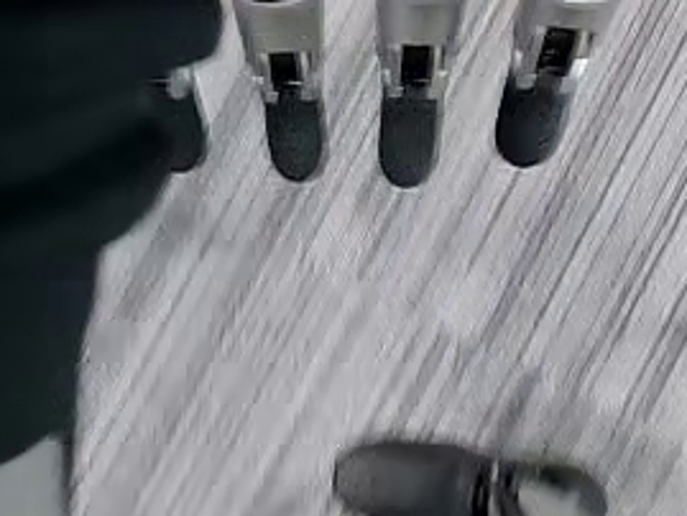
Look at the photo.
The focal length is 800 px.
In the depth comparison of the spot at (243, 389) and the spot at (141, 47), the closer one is the spot at (141, 47).
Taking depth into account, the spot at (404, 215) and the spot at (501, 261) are 76 millimeters apart.
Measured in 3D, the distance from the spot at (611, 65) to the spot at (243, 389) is 346 millimeters.
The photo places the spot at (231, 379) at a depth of 573 millimeters.
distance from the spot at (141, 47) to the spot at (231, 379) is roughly 523 millimeters
